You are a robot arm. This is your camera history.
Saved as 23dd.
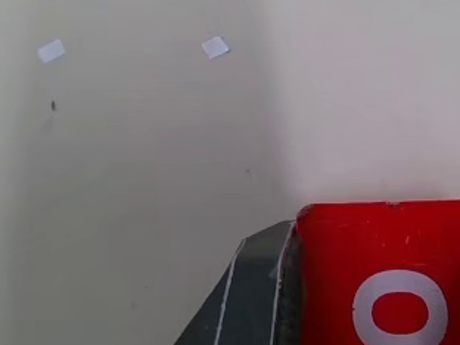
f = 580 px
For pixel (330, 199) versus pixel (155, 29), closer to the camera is pixel (330, 199).
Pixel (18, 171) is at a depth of 12.5cm.
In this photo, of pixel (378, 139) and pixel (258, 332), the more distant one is pixel (378, 139).
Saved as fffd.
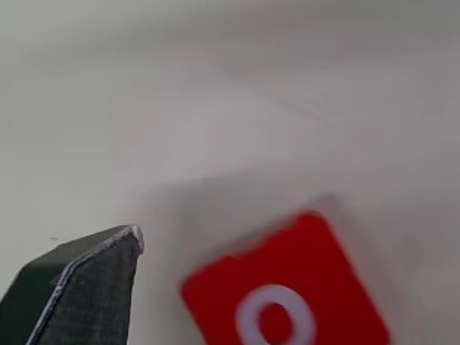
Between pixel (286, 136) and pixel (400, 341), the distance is 4.4cm.
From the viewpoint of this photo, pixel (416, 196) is 10.9cm away.
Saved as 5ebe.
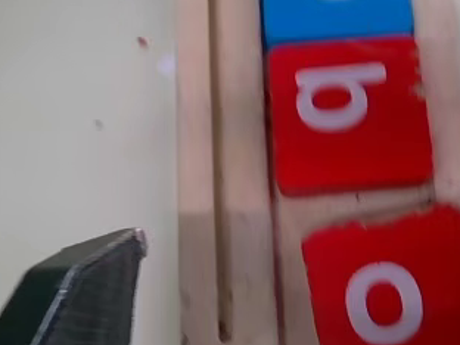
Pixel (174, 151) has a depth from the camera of 12.0cm.
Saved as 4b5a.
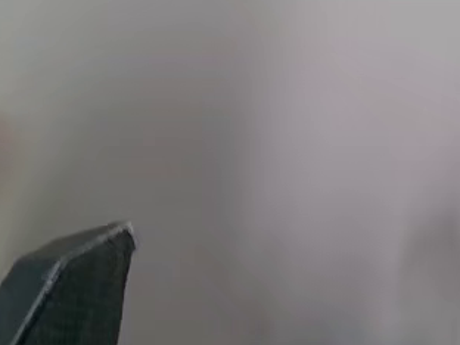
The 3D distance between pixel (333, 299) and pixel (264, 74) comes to 5.3cm.
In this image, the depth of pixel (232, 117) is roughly 13.1cm.
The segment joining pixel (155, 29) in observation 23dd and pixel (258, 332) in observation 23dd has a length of 8.6cm.
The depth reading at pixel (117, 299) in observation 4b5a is 9.1cm.
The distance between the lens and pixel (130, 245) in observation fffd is 9.4cm.
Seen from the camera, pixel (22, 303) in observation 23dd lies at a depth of 11.4cm.
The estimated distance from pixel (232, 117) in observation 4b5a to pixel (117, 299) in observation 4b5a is 5.4cm.
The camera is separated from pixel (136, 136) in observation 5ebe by 12.2cm.
